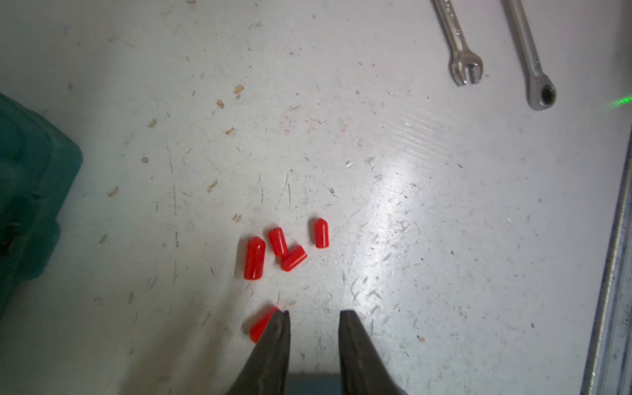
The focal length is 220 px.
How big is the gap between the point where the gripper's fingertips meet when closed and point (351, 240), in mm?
71

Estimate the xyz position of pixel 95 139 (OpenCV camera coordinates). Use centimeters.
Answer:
(-12.2, -3.0, 12.3)

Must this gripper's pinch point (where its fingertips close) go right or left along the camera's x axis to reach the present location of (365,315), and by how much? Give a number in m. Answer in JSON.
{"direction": "right", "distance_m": 0.037}

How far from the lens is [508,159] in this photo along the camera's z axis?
0.19 metres

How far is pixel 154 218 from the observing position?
129 mm

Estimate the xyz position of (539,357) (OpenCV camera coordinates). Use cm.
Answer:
(20.6, 13.8, 20.0)

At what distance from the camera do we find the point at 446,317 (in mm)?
177

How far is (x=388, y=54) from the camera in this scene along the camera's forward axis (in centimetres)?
16.4

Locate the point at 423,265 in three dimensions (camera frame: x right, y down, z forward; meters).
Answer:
(0.085, 0.050, 0.171)

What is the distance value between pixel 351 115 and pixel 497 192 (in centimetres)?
14.3

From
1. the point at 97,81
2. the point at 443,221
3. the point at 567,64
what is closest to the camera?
the point at 97,81

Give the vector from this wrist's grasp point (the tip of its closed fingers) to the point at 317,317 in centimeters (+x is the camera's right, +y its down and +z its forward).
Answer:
(0.2, 2.8, 5.7)

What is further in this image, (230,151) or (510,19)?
(510,19)

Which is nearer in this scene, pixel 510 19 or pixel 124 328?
pixel 124 328

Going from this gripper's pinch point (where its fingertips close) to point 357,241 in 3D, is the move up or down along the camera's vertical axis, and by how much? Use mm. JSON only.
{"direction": "up", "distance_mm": 20}

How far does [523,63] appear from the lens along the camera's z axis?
0.636ft

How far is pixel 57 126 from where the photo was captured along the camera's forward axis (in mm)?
119

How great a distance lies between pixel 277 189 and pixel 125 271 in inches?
3.82

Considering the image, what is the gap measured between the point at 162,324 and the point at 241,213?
0.07 metres

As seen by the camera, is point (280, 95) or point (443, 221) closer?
point (280, 95)

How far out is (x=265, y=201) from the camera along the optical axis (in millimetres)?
144

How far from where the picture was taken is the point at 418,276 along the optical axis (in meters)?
0.17

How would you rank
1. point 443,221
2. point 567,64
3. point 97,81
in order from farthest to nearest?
point 567,64
point 443,221
point 97,81

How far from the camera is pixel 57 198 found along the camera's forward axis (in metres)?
0.11

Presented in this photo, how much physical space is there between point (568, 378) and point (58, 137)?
0.42 m

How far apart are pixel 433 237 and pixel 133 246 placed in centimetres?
20.3
